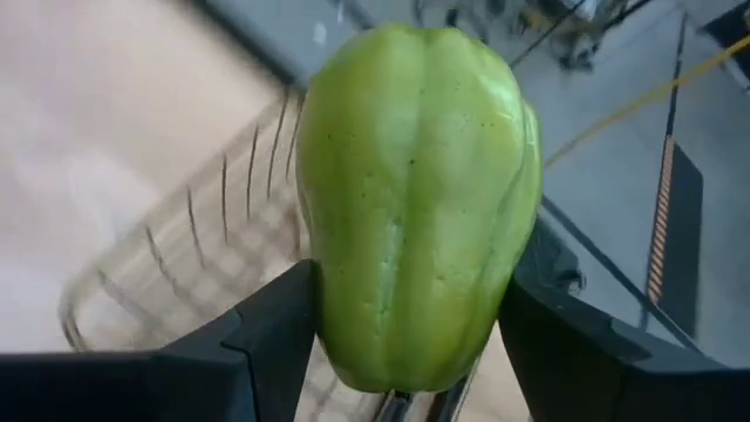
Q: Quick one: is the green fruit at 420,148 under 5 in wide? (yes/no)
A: yes
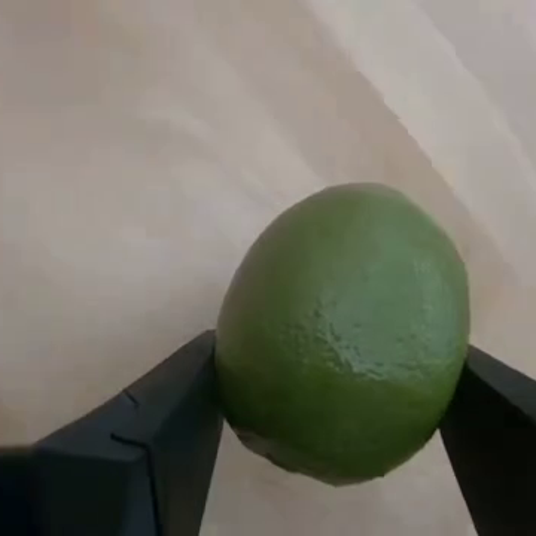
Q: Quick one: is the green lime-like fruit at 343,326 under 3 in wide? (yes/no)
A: yes
